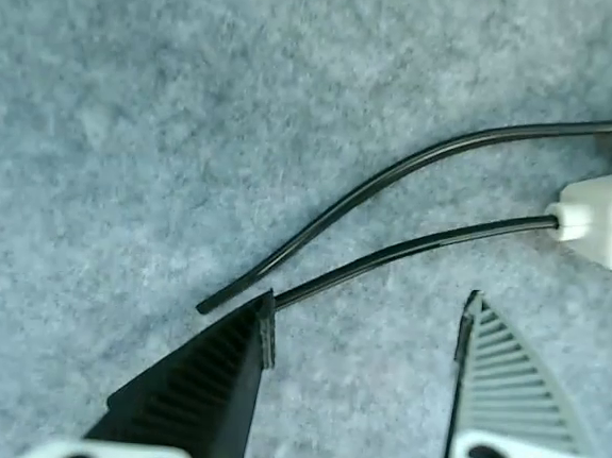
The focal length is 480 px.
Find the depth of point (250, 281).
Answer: 13.8 cm.
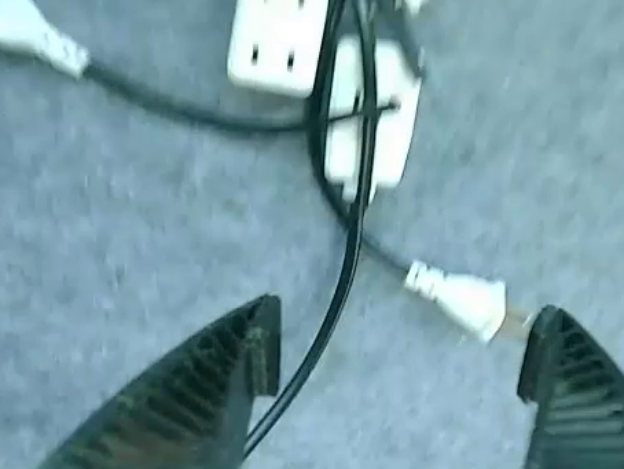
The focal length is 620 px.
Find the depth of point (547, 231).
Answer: 24.8 cm.
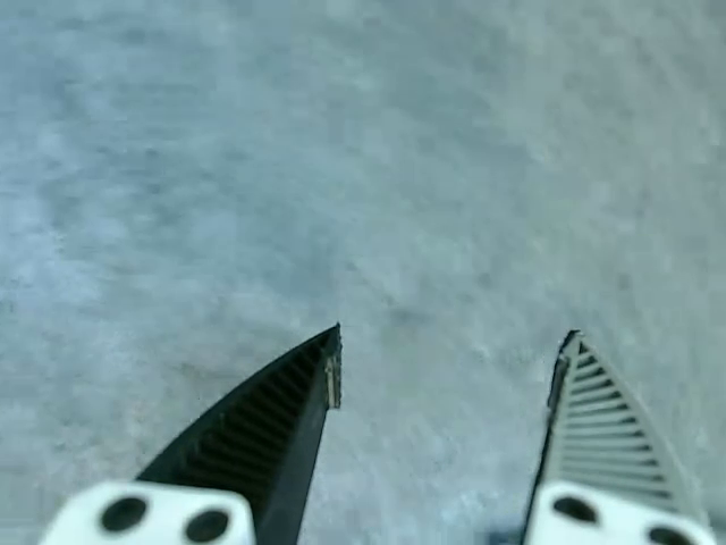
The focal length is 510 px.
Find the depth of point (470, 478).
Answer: 15.0 cm.
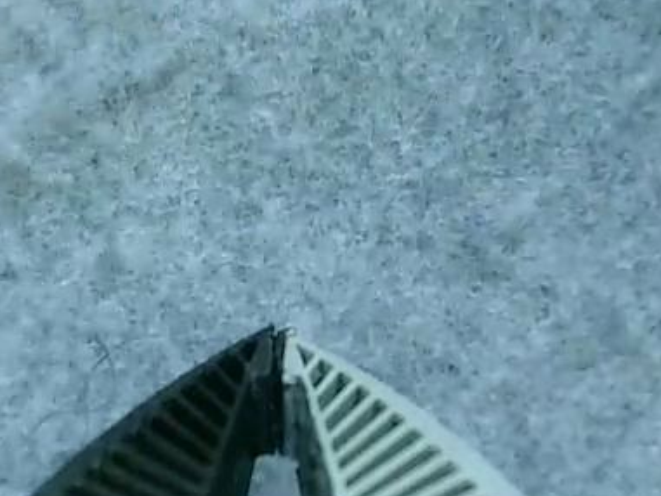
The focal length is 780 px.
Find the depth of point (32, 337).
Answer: 14.1 cm.
